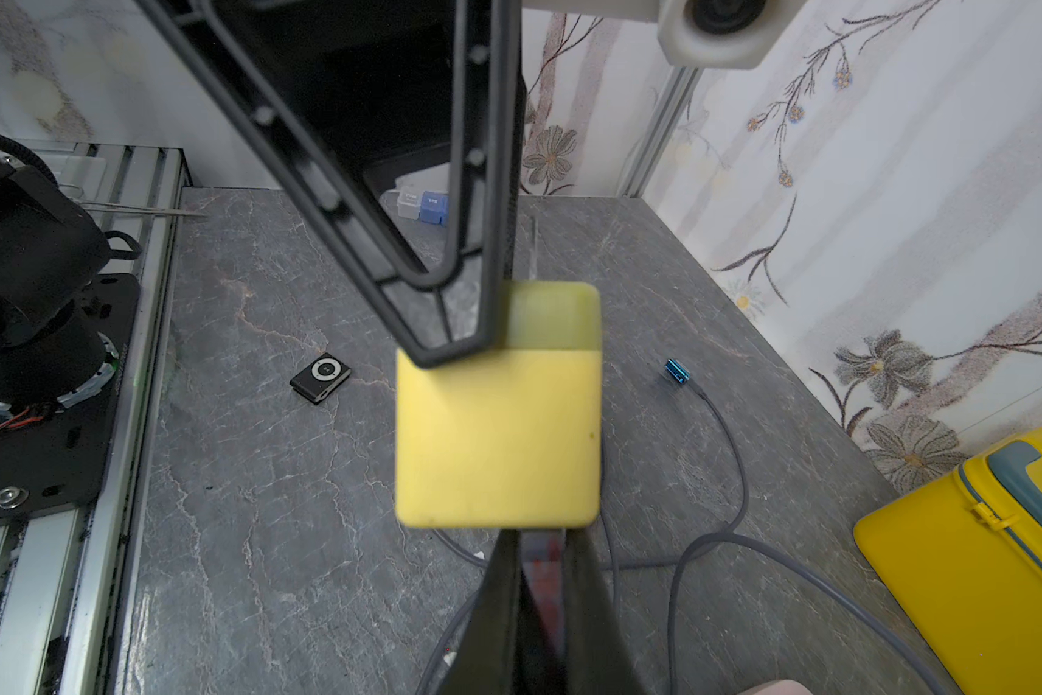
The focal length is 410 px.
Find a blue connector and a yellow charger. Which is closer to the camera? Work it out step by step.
Blue connector: at (676, 369), depth ≈ 49.8 cm
Yellow charger: at (497, 419), depth ≈ 7.2 cm
Comparison: 7.2 < 49.8
Closer: yellow charger
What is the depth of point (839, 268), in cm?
56.9
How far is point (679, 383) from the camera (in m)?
0.513
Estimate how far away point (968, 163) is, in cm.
45.2
